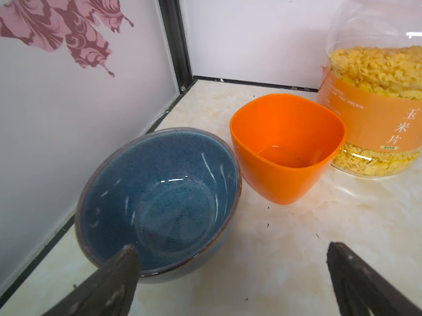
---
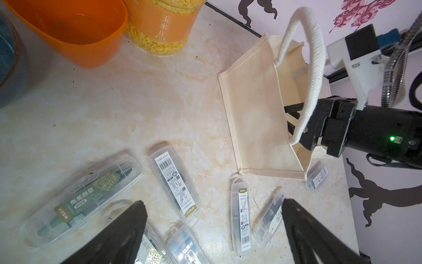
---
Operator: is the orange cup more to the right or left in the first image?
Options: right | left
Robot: right
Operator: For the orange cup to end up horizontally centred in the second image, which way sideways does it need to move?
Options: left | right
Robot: right
